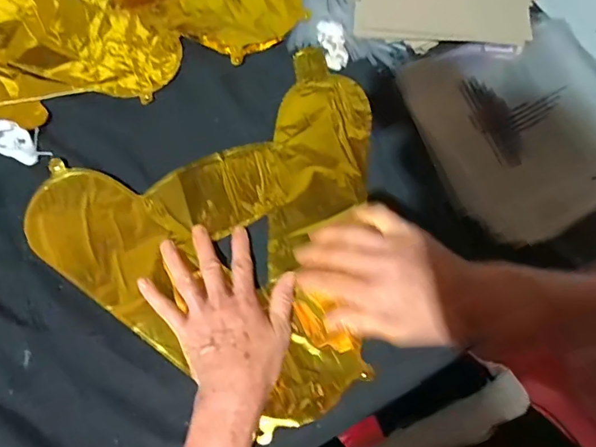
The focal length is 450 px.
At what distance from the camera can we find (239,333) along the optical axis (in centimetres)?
40.1

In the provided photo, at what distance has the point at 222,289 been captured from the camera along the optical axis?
1.406 ft

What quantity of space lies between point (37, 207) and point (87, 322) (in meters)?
0.143

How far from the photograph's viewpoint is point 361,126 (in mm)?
511

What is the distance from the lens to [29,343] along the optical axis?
1.392 ft

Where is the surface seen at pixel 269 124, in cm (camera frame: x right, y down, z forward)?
(-3.6, -11.8, 52.3)

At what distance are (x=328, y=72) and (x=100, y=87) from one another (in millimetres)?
282

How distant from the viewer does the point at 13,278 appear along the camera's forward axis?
442 millimetres

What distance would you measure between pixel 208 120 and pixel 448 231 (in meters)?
0.294

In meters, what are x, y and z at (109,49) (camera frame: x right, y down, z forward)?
(-0.244, -0.223, 0.547)

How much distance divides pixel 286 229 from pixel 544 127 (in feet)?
0.985

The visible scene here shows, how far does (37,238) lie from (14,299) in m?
0.066

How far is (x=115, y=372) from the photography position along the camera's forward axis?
1.375 ft

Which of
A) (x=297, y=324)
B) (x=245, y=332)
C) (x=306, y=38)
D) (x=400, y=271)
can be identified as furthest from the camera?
(x=306, y=38)

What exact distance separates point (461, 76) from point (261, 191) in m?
0.272

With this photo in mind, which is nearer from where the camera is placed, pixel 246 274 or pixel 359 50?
pixel 246 274

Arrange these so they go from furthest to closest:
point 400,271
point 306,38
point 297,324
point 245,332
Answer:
point 306,38 > point 297,324 > point 245,332 > point 400,271

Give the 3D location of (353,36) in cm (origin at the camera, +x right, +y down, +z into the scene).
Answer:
(6.5, -23.0, 54.6)

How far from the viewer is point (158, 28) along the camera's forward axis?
0.559 metres

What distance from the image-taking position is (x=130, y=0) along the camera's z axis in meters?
0.575

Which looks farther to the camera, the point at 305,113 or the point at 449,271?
the point at 305,113

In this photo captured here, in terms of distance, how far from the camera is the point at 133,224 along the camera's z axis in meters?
0.470
